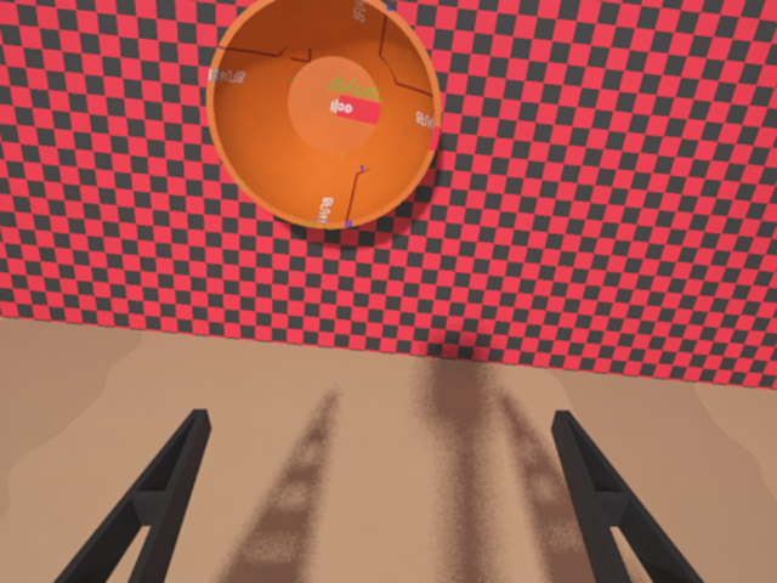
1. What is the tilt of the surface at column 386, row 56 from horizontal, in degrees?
Approximately 55°
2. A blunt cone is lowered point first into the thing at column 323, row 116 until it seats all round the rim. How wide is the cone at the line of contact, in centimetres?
Approximately 8 cm
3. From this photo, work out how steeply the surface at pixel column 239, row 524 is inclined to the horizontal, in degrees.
Approximately 90°
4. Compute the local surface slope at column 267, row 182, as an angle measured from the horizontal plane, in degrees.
Approximately 66°
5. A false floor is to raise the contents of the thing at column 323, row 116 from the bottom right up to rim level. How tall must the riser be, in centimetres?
Approximately 4 cm
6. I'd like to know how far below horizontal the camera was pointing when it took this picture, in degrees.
Approximately 66°
